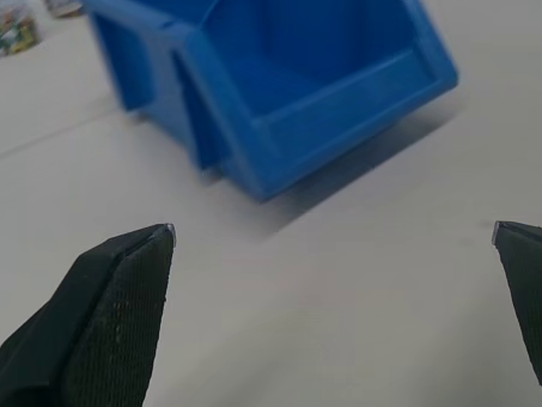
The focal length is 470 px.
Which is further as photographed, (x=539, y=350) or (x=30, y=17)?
(x=30, y=17)

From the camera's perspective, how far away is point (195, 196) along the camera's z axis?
24.4 cm

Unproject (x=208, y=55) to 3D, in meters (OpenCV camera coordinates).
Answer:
(-0.026, -0.063, 0.202)

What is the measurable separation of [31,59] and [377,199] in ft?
1.30

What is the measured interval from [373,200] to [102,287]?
168 mm

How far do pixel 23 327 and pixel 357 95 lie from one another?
175 mm

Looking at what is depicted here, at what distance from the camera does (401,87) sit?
222 mm

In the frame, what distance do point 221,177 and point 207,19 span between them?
0.488 feet

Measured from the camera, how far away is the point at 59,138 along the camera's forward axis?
32.2 cm

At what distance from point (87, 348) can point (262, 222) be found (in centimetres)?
15.8

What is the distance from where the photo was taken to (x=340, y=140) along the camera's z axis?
205mm

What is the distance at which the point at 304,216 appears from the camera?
0.22 m

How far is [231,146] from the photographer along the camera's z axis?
0.648ft

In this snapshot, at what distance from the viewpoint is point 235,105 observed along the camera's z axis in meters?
0.20

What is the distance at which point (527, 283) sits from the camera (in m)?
0.09

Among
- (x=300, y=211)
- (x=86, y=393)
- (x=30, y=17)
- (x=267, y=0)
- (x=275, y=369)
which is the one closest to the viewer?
(x=86, y=393)

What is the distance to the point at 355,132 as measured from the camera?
209 mm

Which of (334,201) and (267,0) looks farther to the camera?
(267,0)

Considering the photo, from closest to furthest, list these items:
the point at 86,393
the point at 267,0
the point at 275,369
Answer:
the point at 86,393 → the point at 275,369 → the point at 267,0

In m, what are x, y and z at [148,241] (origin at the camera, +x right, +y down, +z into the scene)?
(-0.023, 0.007, 0.091)

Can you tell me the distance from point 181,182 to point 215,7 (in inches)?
5.98

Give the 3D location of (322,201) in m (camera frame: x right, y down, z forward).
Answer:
(0.025, -0.001, 0.225)

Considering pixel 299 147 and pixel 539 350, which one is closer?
pixel 539 350
